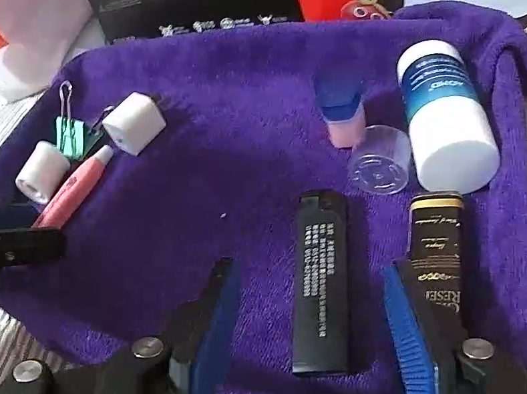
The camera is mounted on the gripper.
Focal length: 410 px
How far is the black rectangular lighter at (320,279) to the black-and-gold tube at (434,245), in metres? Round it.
0.04 metres

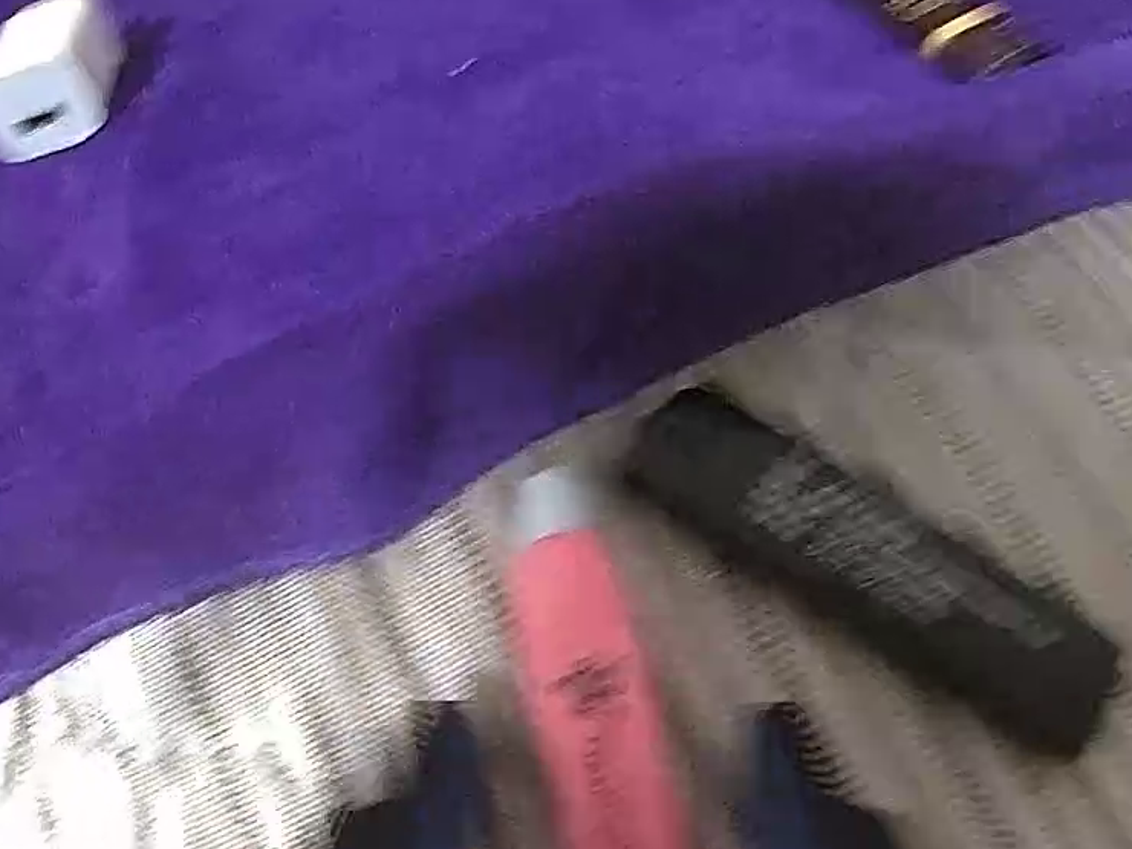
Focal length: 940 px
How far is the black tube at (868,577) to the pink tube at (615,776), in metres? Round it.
0.04 metres

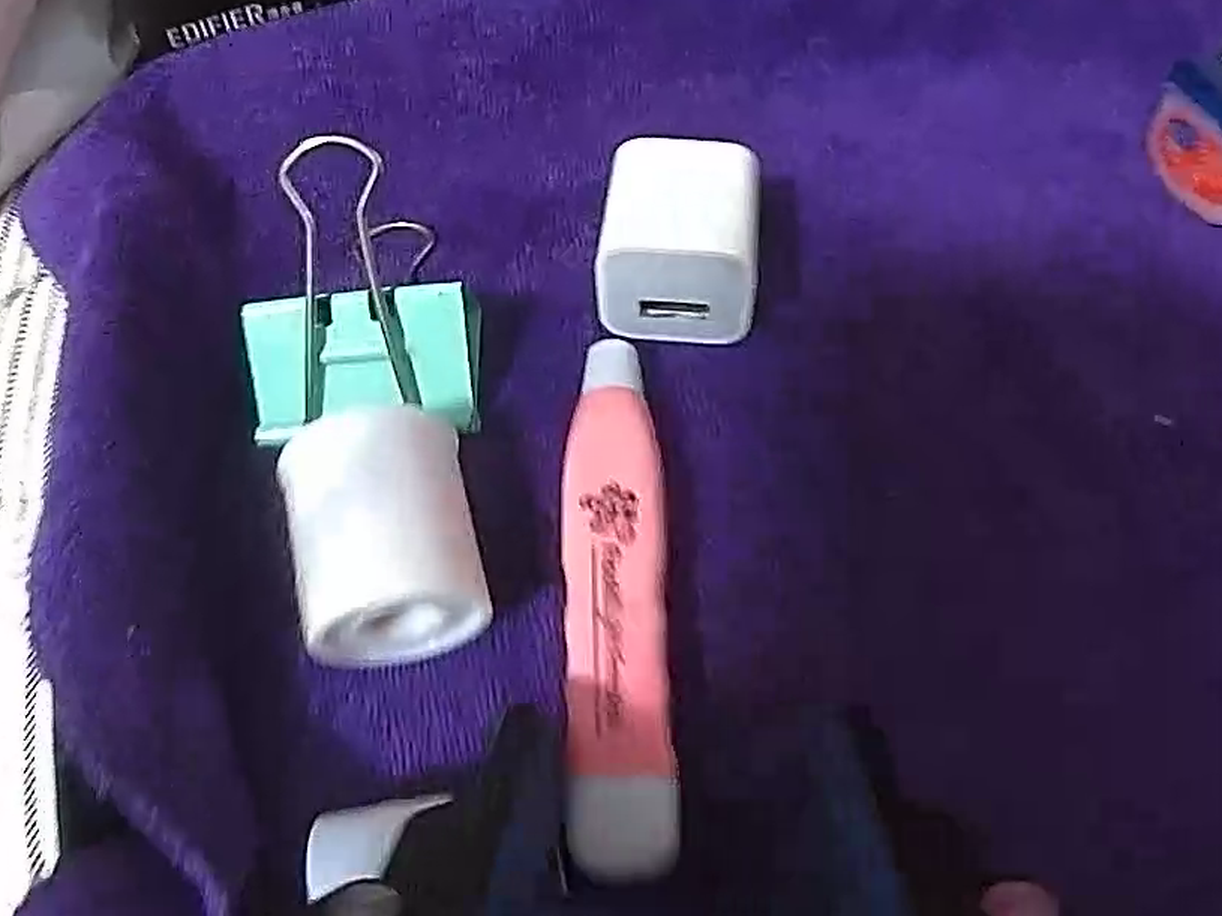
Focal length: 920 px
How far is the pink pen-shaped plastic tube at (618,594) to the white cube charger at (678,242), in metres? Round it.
0.06 metres

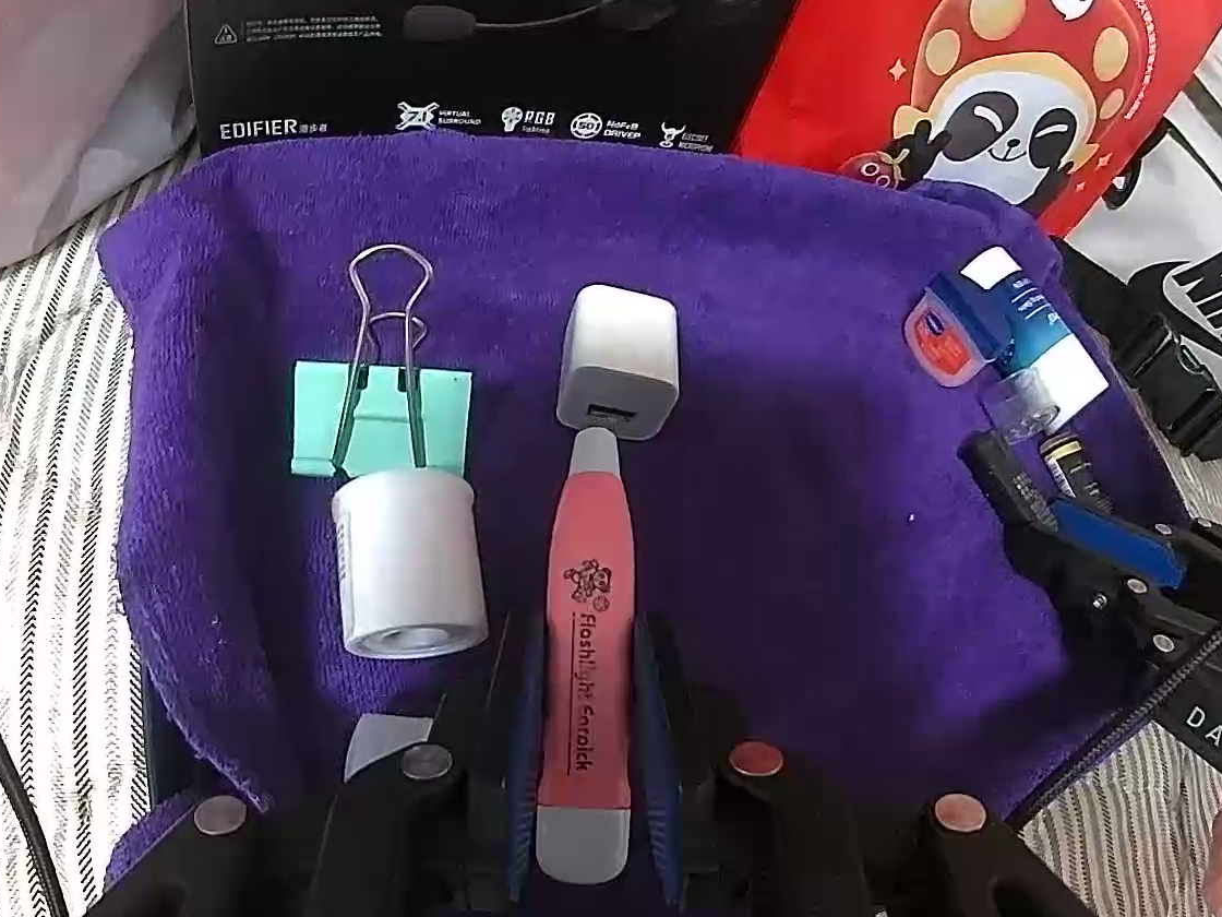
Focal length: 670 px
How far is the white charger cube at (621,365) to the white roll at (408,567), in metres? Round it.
0.07 metres

